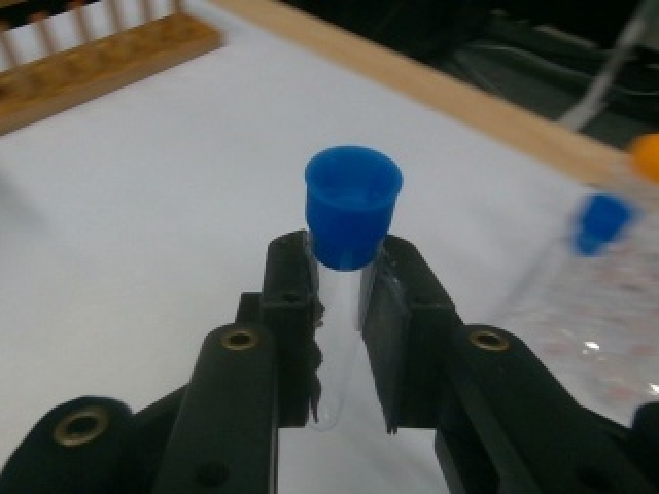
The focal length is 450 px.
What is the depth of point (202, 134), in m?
0.366
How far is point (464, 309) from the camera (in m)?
0.264
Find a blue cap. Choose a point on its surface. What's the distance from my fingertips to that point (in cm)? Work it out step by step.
Where the fingertips would meet: pixel (329, 272), depth ~ 11.2 cm
Blue cap: pixel (353, 178), depth ~ 7.5 cm
Ahead = object depth - fingertip depth = 7.5 - 11.2 = -3.7 cm
Right of the fingertips ~ 0.1 cm
Down from the fingertips ~ -1.8 cm
Straight-line distance = sqrt(ahead**2 + right**2 + down**2) = sqrt((-3.7)**2 + 0.1**2 + (-1.8)**2) = 4.1 cm
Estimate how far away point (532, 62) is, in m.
1.731
